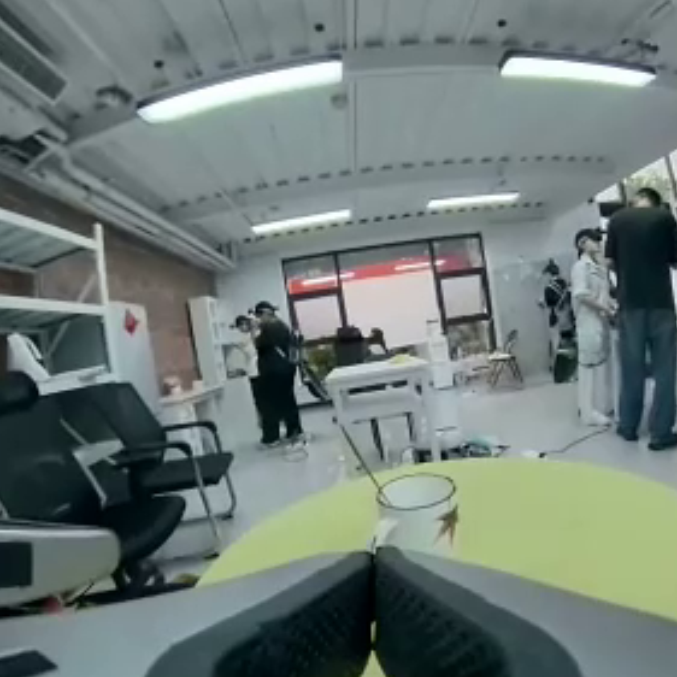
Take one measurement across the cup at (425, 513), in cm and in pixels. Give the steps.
True size ~ 7.6 cm
Opposite edges: (379, 510), (456, 516)
Size in pixels = sqrt((456 - 379)**2 + (516 - 510)**2) = 77 px
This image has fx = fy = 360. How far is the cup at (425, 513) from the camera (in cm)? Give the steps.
Distance = focal length * true size / size in pixels = 360 * 7.6 / 77 = 35.5 cm
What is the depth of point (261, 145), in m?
3.247
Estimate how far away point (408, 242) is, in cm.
523.0
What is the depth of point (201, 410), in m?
4.027
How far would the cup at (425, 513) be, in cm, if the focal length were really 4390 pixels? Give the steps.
Distance = focal length * true size / size in pixels = 4390 * 7.6 / 77 = 433.3 cm
